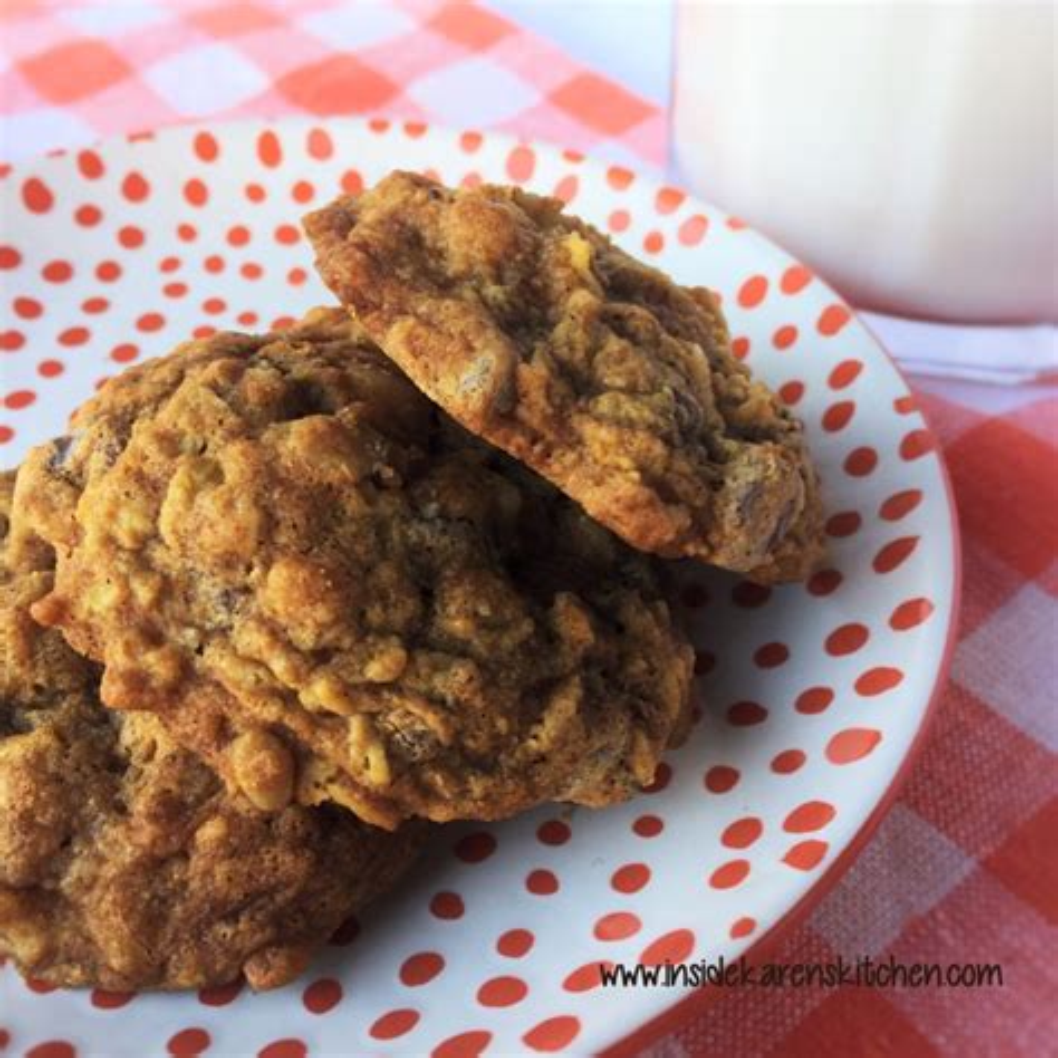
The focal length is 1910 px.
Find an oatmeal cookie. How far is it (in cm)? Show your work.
Pixel: (351, 590)
Opposite edges: (36, 449), (666, 744)
Apparent size = sqrt((666 - 36)**2 + (744 - 449)**2) = 696 px
True size ~ 7.2 cm
Distance = focal length * true size / apparent size = 1910 * 7.2 / 696 = 19.8 cm
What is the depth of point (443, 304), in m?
0.20
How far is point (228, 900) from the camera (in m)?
0.20
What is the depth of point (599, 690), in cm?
20.5
